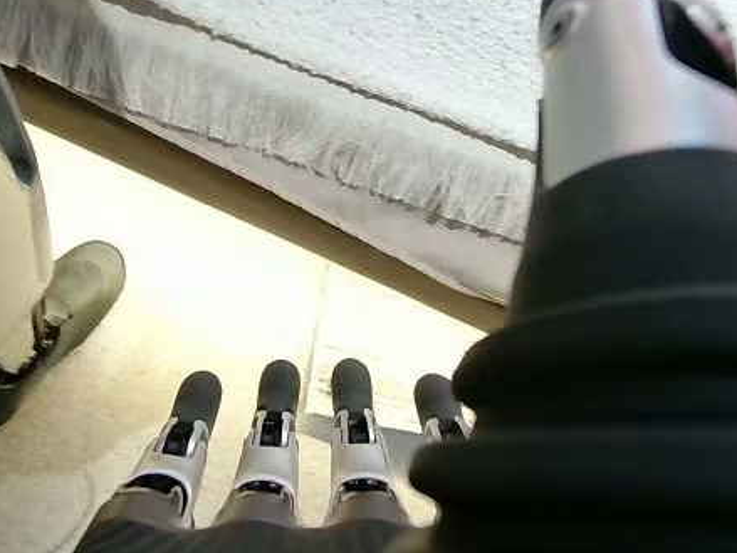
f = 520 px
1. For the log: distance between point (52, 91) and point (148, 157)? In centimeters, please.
7.5
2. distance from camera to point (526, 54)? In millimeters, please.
327
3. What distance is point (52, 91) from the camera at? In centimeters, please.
33.0
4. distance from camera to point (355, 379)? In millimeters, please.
154
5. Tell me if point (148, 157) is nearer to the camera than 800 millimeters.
Yes
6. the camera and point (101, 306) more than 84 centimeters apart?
No
